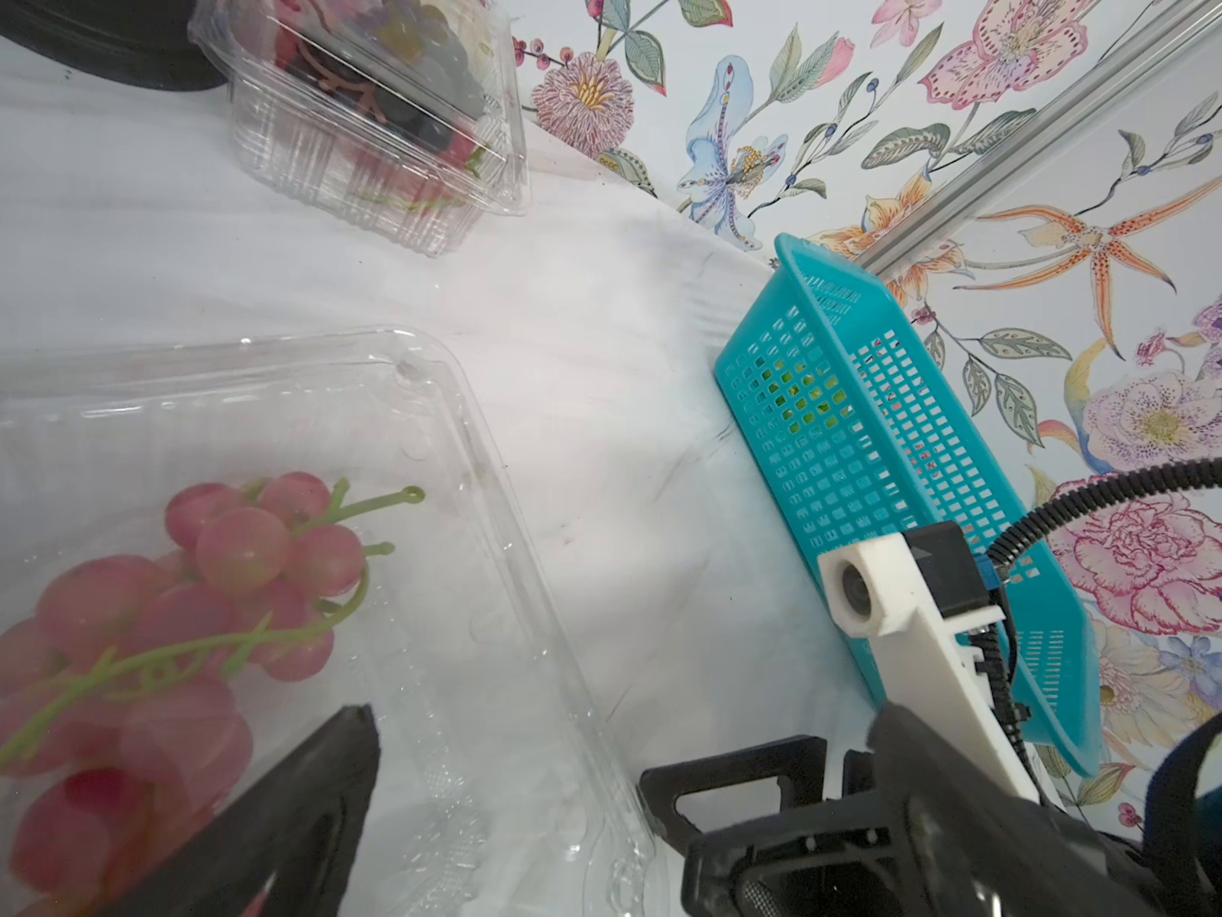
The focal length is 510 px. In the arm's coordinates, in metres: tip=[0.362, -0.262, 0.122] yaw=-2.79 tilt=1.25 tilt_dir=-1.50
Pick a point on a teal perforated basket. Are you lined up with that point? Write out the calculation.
Teal perforated basket: at (874, 456)
Going straight down, the gripper lands at: (404, 798)
Gap right in the image ≈ 0.214 m
Gap up in the image ≈ 0.175 m
Image right, in the arm's axes = (cos(yaw), sin(yaw)) = (cos(-2.79), sin(-2.79)) = (-0.939, -0.344)
Image up, in the arm's axes = (-sin(yaw), cos(yaw)) = (0.344, -0.939)
Move = gap right × image right + gap up × image up = 0.214 × (-0.939, -0.344) + 0.175 × (0.344, -0.939) = (-0.141, -0.238) m
Goal = tip + move = (0.362, -0.262) + (-0.141, -0.238) = (0.221, -0.500) m
Distance to move = √((-0.141)² + (-0.238)²) = 0.277 m
Lined up (within 0.02 m)? 0.277 ≥ 0.02, so no
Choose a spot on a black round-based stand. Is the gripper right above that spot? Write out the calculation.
Black round-based stand: at (125, 43)
Going straight down, the gripper lands at: (404, 798)
Gap right in the image ≈ -0.178 m
Gap up in the image ≈ 0.222 m
Image right, in the arm's axes = (cos(yaw), sin(yaw)) = (cos(-2.79), sin(-2.79)) = (-0.939, -0.344)
Image up, in the arm's axes = (-sin(yaw), cos(yaw)) = (0.344, -0.939)
Move = gap right × image right + gap up × image up = -0.178 × (-0.939, -0.344) + 0.222 × (0.344, -0.939) = (0.244, -0.147) m
Goal = tip + move = (0.362, -0.262) + (0.244, -0.147) = (0.606, -0.409) m
Distance to move = √(0.244² + (-0.147)²) = 0.285 m
Lined up (within 0.02 m)? 0.285 ≥ 0.02, so no
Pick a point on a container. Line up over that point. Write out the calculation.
Container: at (49, 456)
Going straight down, the gripper lands at: (404, 798)
Gap right in the image ≈ -0.120 m
Gap up in the image ≈ 0.067 m
Image right, in the arm's axes = (cos(yaw), sin(yaw)) = (cos(-2.79), sin(-2.79)) = (-0.939, -0.344)
Image up, in the arm's axes = (-sin(yaw), cos(yaw)) = (0.344, -0.939)
Move = gap right × image right + gap up × image up = -0.120 × (-0.939, -0.344) + 0.067 × (0.344, -0.939) = (0.136, -0.022) m
Goal = tip + move = (0.362, -0.262) + (0.136, -0.022) = (0.498, -0.284) m
Distance to move = √(0.136² + (-0.022)²) = 0.138 m
Lined up already (within 0.02 m)? 0.138 ≥ 0.02, so no
